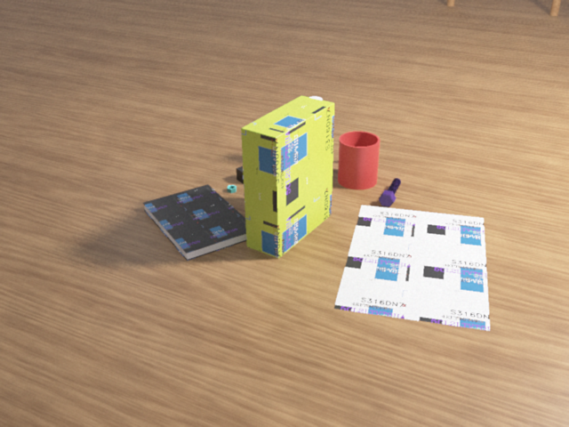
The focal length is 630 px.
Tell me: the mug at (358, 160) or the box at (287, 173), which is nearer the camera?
The box
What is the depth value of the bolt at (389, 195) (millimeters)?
1113 mm
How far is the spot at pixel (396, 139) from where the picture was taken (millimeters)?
1379 mm
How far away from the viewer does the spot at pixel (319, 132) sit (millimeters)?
985 mm
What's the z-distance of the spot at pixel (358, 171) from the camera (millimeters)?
1162 mm
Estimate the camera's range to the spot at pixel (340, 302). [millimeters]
895 mm
